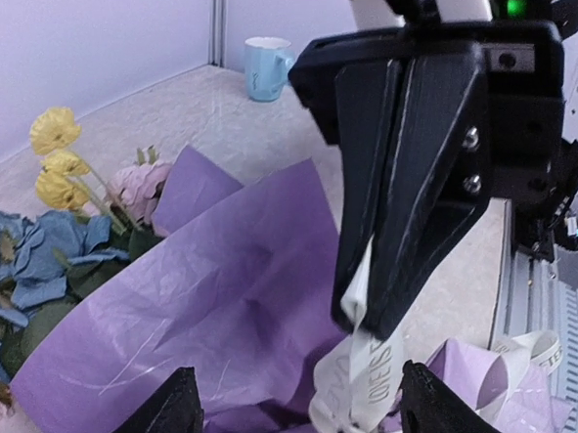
Query: Please report the distance between the lens and the spot at pixel <499, 213>. (Unit: cm)
Result: Approx. 44.1 centimeters
Query: Please report the distance between the lens and the ribbon located at <369, 373>. (Unit: cm)
Result: Approx. 10.1 centimeters
Query: The spot at pixel <250, 417> vs the spot at pixel <407, 190>, which is nearer the lens?
Result: The spot at pixel <407, 190>
Query: Compute the depth of the spot at pixel <447, 368> in camera coordinates. (Unit: cm)
Result: Approx. 18.5 centimeters
Query: How do the spot at pixel <460, 59> and the spot at pixel <246, 328> compare, which is closer to the camera?
Result: The spot at pixel <460, 59>
Query: distance camera the spot at pixel <231, 412>
(Unit: cm)
Result: Approx. 15.7 centimeters
